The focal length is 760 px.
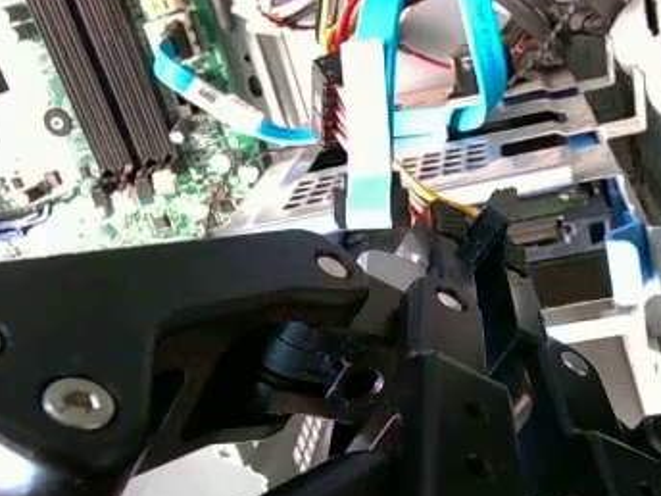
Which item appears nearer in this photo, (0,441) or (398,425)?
(0,441)

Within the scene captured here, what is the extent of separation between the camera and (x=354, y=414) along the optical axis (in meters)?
0.114

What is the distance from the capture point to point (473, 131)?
0.764 ft

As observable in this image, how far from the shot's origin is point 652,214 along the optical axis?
17.2 centimetres

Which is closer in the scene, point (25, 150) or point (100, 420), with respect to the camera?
point (100, 420)

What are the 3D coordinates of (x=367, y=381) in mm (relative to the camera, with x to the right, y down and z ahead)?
(6, 21, 117)

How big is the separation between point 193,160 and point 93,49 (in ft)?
0.185

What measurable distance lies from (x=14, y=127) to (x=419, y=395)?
0.979ft

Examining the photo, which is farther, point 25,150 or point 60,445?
point 25,150

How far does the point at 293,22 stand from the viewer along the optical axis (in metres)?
0.300

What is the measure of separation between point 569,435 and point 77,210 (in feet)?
0.957

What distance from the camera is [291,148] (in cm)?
28.4

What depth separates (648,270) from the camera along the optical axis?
0.169m

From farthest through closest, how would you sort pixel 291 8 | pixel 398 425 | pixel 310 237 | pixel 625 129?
pixel 291 8 > pixel 625 129 > pixel 310 237 > pixel 398 425

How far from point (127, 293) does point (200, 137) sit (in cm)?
24.5

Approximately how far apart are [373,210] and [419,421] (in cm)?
7.5

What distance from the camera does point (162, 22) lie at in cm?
30.5

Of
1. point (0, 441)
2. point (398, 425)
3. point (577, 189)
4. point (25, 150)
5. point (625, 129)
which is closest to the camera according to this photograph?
point (0, 441)

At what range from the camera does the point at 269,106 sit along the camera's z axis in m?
0.330

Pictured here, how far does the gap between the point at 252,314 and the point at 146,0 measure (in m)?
0.231

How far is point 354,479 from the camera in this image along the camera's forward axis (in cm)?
8.2

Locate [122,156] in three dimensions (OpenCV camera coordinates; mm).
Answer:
(-86, -37, 332)

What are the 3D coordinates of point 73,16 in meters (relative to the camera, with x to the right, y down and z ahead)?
(-0.098, -0.088, 0.313)
